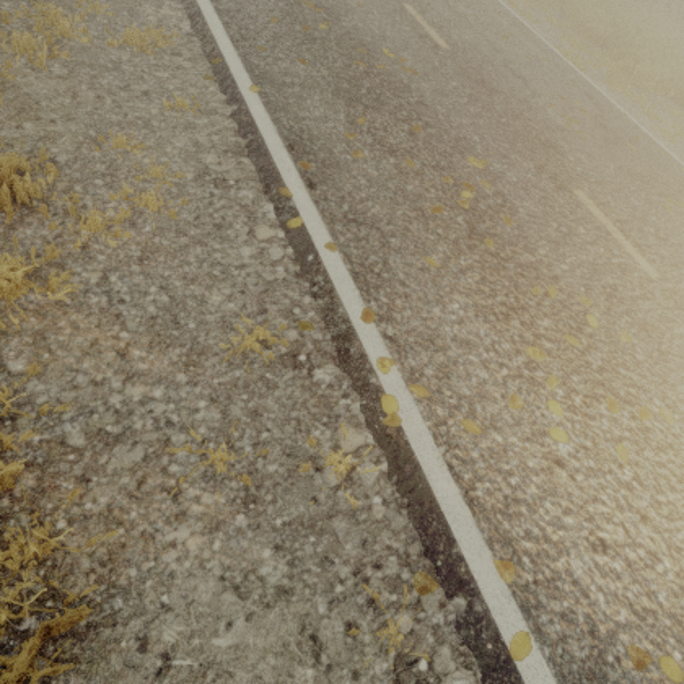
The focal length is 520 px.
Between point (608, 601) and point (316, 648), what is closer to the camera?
point (316, 648)

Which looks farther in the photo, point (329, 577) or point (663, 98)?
point (663, 98)

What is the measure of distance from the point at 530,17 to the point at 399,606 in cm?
1289

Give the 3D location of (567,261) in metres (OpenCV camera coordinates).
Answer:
(2.36, -0.84, 5.14)

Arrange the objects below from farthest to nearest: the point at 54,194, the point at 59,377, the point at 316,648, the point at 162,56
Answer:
the point at 162,56, the point at 54,194, the point at 59,377, the point at 316,648

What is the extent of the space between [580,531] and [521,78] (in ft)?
24.0

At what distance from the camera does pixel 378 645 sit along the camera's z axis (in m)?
2.99

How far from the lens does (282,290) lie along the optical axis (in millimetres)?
4209

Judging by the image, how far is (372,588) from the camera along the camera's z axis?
314 centimetres

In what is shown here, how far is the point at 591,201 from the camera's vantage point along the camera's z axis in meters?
6.06

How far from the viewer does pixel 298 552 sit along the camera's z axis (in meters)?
3.16

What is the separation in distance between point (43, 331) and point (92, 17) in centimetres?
440

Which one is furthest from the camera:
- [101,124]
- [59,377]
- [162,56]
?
[162,56]

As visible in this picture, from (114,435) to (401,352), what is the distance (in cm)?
195

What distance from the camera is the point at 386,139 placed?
566 centimetres

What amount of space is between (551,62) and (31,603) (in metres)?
10.6

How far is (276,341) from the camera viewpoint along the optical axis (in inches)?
152

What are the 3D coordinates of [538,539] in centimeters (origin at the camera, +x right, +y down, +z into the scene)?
(126, 124, 336)

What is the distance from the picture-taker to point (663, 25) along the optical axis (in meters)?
14.7

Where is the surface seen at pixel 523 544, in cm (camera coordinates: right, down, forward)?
(115, 125, 333)

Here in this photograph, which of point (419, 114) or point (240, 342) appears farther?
point (419, 114)

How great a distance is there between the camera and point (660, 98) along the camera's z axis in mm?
9873

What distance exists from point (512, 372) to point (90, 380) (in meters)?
2.97
